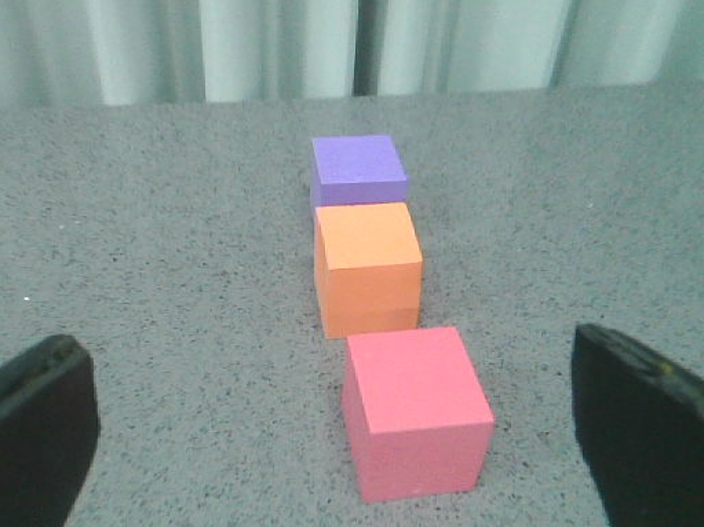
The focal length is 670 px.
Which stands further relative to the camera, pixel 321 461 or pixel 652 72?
pixel 652 72

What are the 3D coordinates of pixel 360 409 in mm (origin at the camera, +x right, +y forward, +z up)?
(4, 333, -71)

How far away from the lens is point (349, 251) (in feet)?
1.330

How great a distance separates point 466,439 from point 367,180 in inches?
7.82

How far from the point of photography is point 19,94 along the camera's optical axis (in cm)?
64.0

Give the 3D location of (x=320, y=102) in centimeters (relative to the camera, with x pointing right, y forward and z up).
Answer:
(-3.1, 66.1, 16.0)

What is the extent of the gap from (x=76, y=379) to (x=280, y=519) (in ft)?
0.918

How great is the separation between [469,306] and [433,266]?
4.4cm

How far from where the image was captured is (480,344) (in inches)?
17.27

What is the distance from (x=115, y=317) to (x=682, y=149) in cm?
51.3

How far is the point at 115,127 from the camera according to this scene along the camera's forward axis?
606 mm

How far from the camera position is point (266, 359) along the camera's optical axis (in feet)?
1.376

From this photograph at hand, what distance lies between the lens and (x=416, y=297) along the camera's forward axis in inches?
16.53

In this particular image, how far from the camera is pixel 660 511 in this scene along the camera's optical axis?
8.3cm

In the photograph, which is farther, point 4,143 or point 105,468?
point 4,143

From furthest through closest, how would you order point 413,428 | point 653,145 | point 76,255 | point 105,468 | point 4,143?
1. point 653,145
2. point 4,143
3. point 76,255
4. point 105,468
5. point 413,428

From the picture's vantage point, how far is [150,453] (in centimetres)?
36.8

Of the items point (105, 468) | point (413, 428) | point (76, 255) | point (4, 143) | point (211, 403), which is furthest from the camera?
point (4, 143)

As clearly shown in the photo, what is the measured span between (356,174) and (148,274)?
0.528ft

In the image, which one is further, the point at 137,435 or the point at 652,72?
the point at 652,72

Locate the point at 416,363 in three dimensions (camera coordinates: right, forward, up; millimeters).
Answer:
(32, 345, -50)

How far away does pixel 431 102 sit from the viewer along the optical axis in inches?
26.37

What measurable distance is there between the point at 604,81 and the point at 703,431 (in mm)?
744
